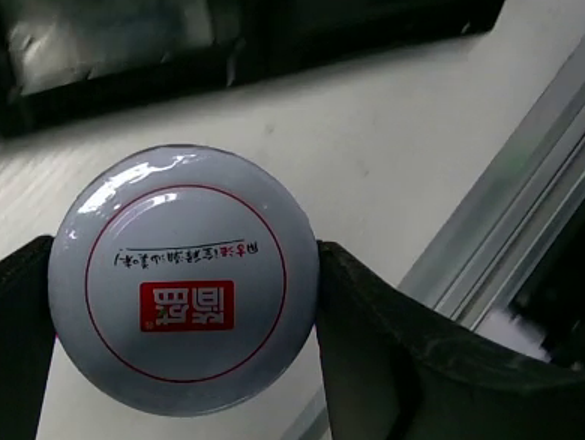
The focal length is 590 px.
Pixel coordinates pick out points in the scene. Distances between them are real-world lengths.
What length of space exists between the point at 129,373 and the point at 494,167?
0.27 metres

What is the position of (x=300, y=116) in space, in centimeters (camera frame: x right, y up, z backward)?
(0.4, 5.3, -30.3)

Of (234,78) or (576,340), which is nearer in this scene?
(234,78)

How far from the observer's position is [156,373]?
0.407 ft

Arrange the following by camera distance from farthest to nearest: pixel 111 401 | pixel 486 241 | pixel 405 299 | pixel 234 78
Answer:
pixel 486 241 → pixel 111 401 → pixel 234 78 → pixel 405 299

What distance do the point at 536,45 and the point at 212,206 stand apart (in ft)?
0.94

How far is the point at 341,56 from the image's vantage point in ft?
0.90

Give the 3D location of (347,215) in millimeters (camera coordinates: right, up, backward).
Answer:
(27, 3, -312)

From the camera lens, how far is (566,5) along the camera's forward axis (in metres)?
0.35

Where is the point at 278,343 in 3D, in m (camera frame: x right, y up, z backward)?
(-0.003, -0.027, -0.131)

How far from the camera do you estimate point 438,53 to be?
0.33 meters

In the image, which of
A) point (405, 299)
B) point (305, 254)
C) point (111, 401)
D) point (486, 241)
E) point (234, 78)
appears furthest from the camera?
point (486, 241)

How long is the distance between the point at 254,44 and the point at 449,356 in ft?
0.63

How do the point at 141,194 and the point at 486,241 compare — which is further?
the point at 486,241

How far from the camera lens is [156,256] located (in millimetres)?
120

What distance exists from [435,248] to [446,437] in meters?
0.27

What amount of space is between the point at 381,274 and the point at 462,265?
0.153 feet

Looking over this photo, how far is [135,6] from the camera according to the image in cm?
27.4

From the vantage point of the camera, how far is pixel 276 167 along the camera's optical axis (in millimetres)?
300

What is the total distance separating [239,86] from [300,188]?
2.58 inches

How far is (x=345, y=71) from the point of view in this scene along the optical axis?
309 millimetres

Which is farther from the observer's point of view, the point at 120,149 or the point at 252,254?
the point at 120,149

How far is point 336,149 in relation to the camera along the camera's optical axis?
30.9 centimetres
